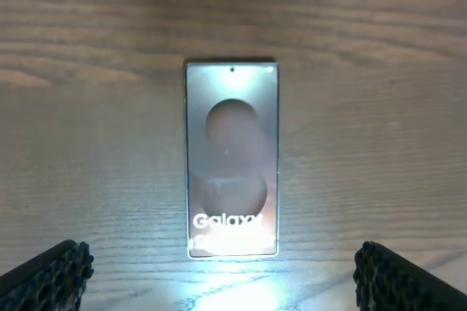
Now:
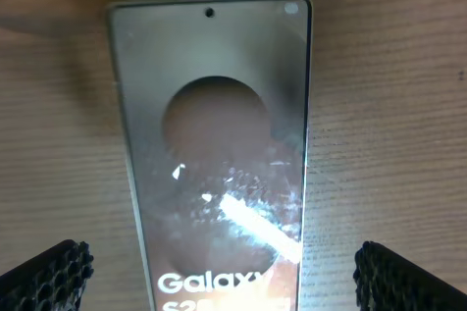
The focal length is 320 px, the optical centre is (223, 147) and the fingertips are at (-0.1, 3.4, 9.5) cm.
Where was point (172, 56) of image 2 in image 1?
[212, 88]
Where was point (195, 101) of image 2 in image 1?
[222, 111]
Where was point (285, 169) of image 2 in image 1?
[268, 150]
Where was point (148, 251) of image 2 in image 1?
[190, 197]
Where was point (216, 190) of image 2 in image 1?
[232, 162]
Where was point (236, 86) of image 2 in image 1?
[242, 104]
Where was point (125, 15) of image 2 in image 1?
[193, 69]
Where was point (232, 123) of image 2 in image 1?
[240, 123]
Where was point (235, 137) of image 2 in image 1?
[242, 131]
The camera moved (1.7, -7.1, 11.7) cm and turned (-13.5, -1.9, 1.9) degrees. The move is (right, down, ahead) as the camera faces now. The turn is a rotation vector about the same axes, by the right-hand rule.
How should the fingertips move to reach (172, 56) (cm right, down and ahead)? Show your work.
Match in image 1: (212, 88)
Lens distortion: small
Corrected for the turn = (212, 88) rotated by (13.5, 1.9, -1.9) degrees = (219, 5)
Parallax in y = 5 - 56 = -51 px
Pixels from centre = 5 - 147 = -142 px
Depth = (focal length * move down - pixels from centre * move ahead) / parallax = (320 * (-7.1) - (-142) * 11.7) / (-51) = (-2272 - (-1661.4)) / (-51) = -610.6 / (-51) = 12.0 cm
Right of the camera = (x - centre x) * depth / focal length = (172 - 223) * 12.0 / 320 = -1.9 cm
Down from the camera = (y - centre y) * depth / focal length = (56 - 147) * 12.0 / 320 = -3.4 cm
Offset = (right, down, depth) - fingertips = (-1.9, -3.4, 12.0) - (-0.1, 3.4, 9.5) = (-1.8, -6.8, 2.5) cm
Between the fingers? no
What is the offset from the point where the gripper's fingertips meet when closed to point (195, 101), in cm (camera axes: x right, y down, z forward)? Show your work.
Match in image 1: (222, 111)
Lens distortion: small
Corrected for the turn = (222, 111) rotated by (13.5, 1.9, -1.9) degrees = (230, 31)
Parallax in y = 31 - 101 = -70 px
Pixels from centre = 31 - 147 = -116 px
Depth = (focal length * move down - pixels from centre * move ahead) / parallax = (320 * (-7.1) - (-116) * 11.7) / (-70) = (-2272 - (-1357.2)) / (-70) = -914.8 / (-70) = 13.1 cm
Right of the camera = (x - centre x) * depth / focal length = (195 - 223) * 13.1 / 320 = -1.1 cm
Down from the camera = (y - centre y) * depth / focal length = (101 - 147) * 13.1 / 320 = -1.9 cm
Offset = (right, down, depth) - fingertips = (-1.1, -1.9, 13.1) - (-0.1, 3.4, 9.5) = (-1.0, -5.3, 3.6) cm
Between the fingers? no
